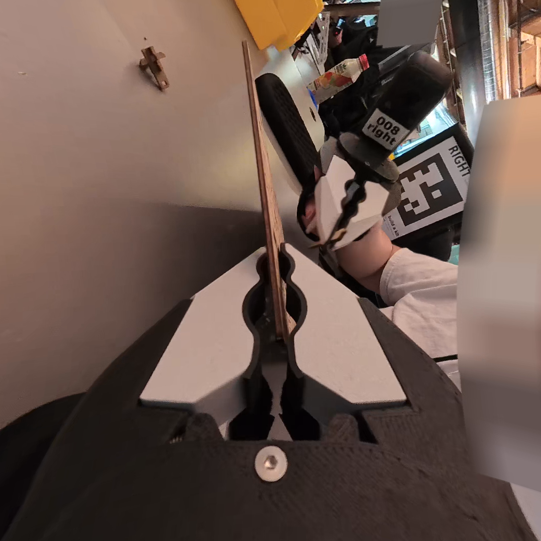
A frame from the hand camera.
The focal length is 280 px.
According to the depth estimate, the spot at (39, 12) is 14.6 cm from the camera.
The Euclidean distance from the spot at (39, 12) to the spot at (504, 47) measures 687.2 cm.
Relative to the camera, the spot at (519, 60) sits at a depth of 432.4 cm.
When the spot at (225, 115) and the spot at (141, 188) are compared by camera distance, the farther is the spot at (225, 115).
